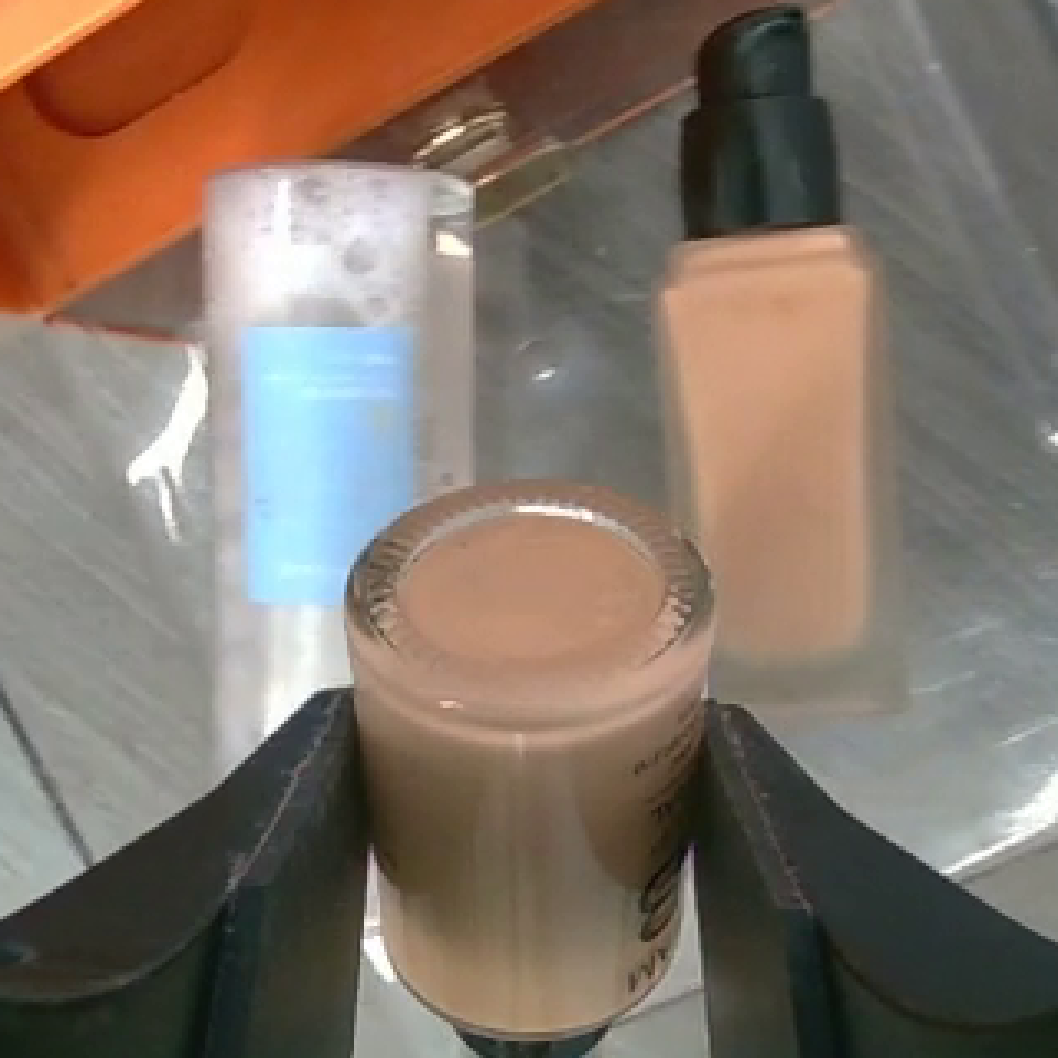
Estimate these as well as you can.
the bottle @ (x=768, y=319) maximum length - 0.097 meters
